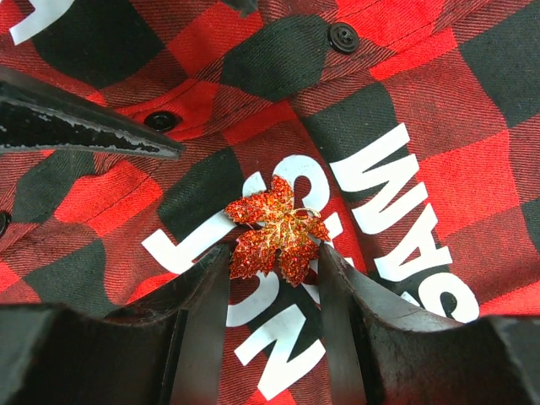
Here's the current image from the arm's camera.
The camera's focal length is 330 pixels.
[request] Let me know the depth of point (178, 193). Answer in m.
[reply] Looks like 0.136m.
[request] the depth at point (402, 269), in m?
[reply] Approximately 0.149m.
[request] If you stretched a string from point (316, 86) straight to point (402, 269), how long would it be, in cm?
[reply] Looks like 8.8cm.
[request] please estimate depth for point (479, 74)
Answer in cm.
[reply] 13.0cm or so.
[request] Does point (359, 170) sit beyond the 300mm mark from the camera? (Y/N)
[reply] N
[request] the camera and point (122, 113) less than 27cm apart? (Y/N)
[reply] Y
